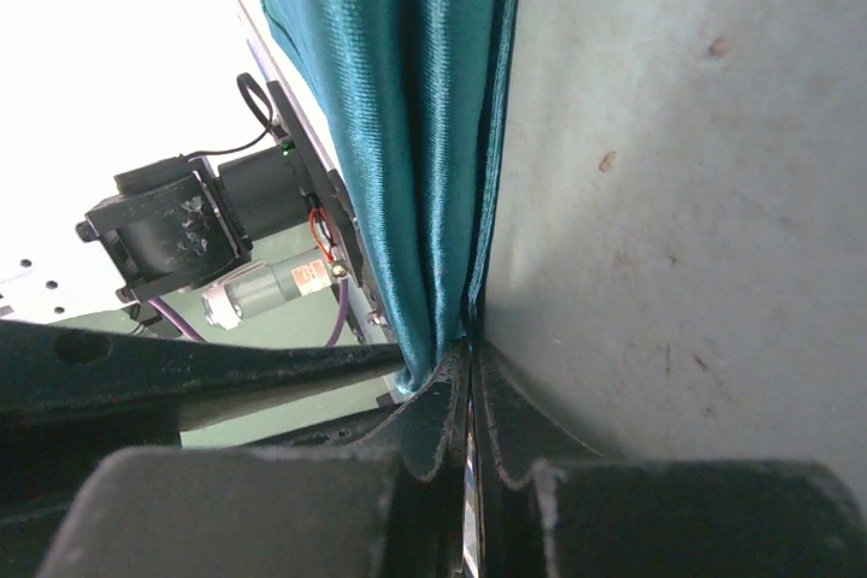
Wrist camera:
| the cloth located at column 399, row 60 side relative to gripper (left/right) | left |
| range to the cloth (inches) | 4 |
